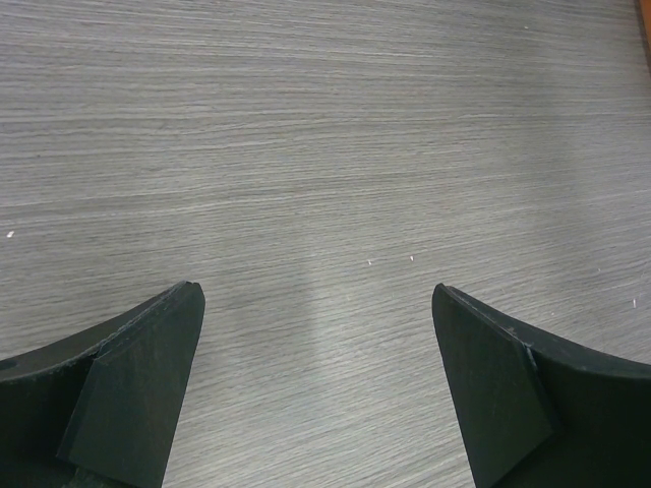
What is the depth value of point x=137, y=440, in centimetres? Format: JSON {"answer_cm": 9.8}
What is the depth value of point x=203, y=230, in centimetres? Format: JSON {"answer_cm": 23.4}
What is the depth value of point x=136, y=262, in centimetres? Format: JSON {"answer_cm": 21.8}
